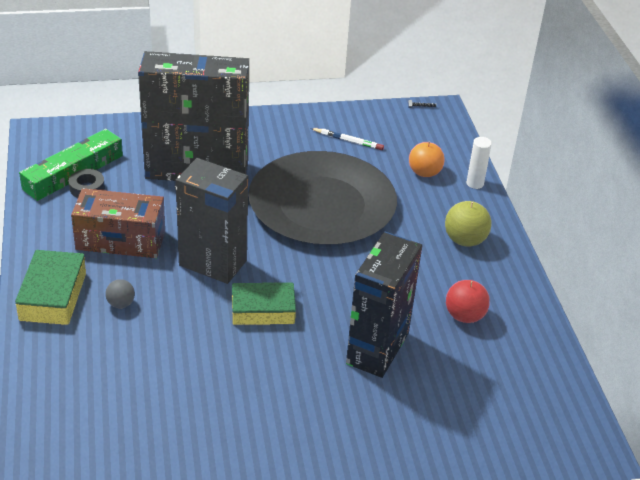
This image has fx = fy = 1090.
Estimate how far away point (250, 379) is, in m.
1.52
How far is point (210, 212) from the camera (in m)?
1.59
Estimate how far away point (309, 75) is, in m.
3.79
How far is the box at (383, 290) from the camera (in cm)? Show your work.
Physical size ≈ 20.2 cm
Opposite edges: (371, 373), (392, 234)
Size in pixels = √((392 − 371)² + (373 − 234)²) = 141 px
Distance = focal length × physical size / size in pixels = 1090 × 20.2 / 141 = 156.2 cm
